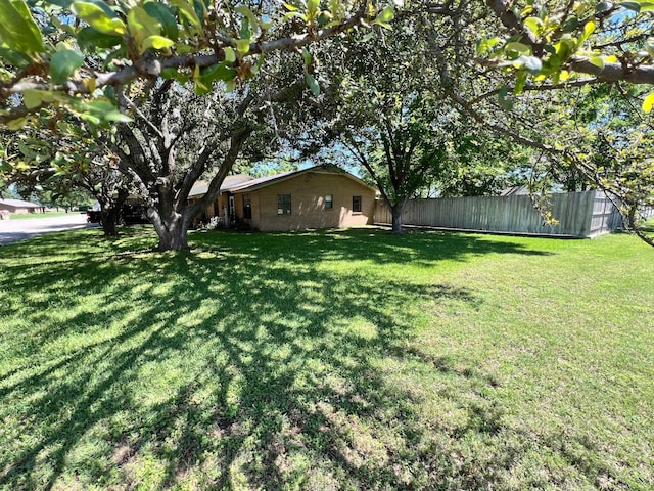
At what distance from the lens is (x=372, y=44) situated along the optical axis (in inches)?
153

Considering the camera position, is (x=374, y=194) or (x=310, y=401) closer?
(x=310, y=401)

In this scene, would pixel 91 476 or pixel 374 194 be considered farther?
pixel 374 194

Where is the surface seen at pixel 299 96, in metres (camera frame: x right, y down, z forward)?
(-0.45, -2.47, 5.32)

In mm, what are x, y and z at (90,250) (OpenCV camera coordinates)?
(-7984, 155, 10820)

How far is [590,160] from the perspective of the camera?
8.05 ft

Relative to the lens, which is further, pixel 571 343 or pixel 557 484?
pixel 571 343

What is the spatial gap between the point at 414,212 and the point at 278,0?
18813 millimetres

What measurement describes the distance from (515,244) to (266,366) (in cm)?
1118

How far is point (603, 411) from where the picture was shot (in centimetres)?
262

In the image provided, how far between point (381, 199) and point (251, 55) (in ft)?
69.9

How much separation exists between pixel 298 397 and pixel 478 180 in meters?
23.0

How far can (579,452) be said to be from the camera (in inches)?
87.7

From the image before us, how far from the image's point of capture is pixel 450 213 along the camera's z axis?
17.7 meters

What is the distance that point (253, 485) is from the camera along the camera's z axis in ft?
6.48

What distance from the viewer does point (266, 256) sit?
929 centimetres

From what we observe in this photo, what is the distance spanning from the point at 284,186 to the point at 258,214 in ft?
7.16

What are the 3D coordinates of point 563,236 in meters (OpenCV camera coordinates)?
(9.59, -0.35, 12.99)

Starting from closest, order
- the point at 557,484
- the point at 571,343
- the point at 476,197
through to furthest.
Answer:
the point at 557,484 → the point at 571,343 → the point at 476,197

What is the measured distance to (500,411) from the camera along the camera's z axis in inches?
103

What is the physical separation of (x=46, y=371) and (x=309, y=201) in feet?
53.6

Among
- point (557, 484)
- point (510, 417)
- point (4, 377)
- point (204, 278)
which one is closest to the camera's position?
point (557, 484)

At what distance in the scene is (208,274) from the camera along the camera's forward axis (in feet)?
22.4
